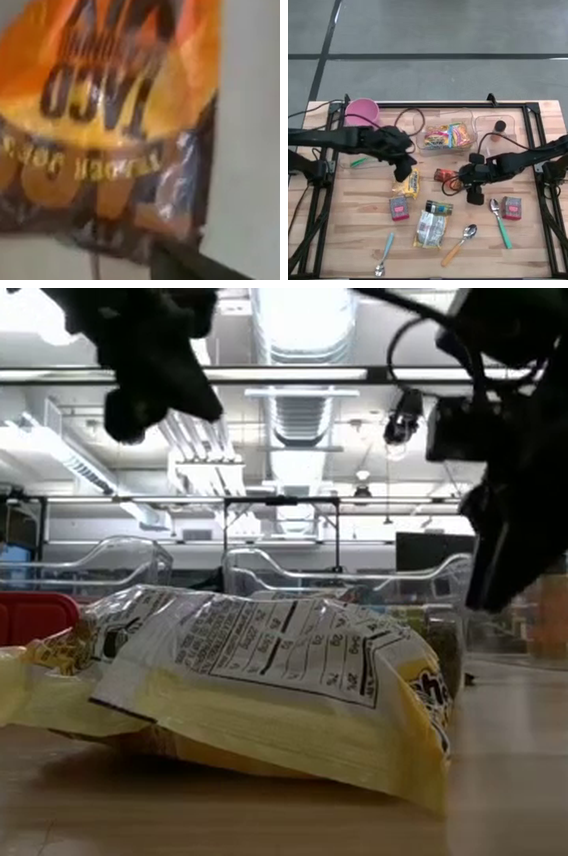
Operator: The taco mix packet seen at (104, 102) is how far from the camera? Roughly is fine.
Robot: Roughly 15 cm
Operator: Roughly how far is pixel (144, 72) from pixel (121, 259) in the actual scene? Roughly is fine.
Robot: Roughly 6 cm
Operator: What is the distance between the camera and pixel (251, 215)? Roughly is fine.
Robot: Roughly 17 cm
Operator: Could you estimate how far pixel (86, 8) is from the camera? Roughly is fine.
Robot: Roughly 15 cm
